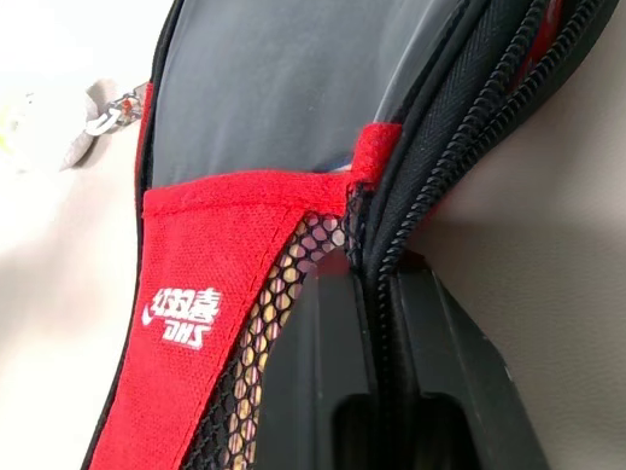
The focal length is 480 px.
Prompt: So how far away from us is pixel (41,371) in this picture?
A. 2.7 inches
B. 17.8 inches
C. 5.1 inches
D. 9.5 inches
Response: D

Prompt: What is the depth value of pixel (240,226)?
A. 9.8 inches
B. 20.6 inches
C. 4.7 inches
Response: C

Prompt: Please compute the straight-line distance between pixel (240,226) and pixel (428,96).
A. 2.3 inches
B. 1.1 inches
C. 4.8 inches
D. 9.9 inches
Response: A

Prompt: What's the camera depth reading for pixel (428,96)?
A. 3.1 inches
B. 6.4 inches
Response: A

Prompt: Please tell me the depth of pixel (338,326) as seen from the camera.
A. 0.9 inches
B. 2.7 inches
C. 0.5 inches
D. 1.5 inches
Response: B

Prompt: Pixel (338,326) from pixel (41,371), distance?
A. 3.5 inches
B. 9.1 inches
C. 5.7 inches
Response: B

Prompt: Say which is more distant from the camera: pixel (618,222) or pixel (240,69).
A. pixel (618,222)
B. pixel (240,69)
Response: B

